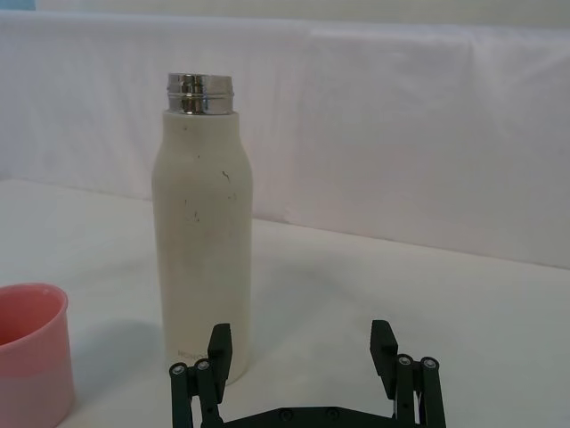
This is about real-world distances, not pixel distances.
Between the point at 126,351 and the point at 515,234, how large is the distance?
0.509 meters

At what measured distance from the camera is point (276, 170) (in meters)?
0.554

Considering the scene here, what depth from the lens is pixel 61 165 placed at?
666 mm

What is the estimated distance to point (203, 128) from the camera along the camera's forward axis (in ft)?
0.687

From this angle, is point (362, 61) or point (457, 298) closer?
point (457, 298)

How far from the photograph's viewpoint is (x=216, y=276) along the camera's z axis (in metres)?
0.239

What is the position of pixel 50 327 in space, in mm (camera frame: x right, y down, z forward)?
(-144, 66, 211)

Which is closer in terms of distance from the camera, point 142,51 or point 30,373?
point 30,373

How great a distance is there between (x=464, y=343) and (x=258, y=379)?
0.660 feet

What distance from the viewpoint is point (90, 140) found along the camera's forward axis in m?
0.626

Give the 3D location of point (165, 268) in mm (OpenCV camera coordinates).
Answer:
(-85, 34, 243)

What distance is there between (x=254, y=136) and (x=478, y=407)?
1.431 ft

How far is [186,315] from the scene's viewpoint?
0.248 metres

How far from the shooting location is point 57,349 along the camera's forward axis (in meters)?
0.221

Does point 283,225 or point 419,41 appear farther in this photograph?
point 283,225

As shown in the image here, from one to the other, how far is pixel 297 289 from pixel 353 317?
76 mm

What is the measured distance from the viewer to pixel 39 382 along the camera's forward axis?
0.703 feet

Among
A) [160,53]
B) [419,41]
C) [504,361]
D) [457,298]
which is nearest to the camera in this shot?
[504,361]

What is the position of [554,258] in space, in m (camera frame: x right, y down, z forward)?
(0.376, 0.054, 0.490)

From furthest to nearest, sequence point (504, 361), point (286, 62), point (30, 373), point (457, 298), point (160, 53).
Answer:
1. point (160, 53)
2. point (286, 62)
3. point (457, 298)
4. point (504, 361)
5. point (30, 373)

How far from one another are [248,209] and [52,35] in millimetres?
567

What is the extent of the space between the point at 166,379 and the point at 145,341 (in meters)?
0.052

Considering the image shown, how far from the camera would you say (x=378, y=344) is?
15.6 centimetres
